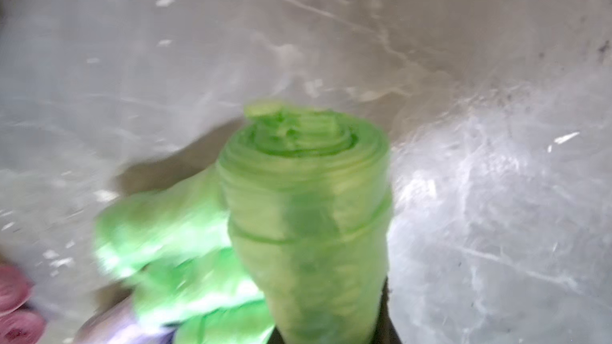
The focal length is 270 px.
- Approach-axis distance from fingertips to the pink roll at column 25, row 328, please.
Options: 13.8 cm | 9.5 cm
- 9.5 cm
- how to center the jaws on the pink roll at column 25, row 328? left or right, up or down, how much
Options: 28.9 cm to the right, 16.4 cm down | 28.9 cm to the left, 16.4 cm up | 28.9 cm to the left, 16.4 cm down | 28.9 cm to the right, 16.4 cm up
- 28.9 cm to the left, 16.4 cm down
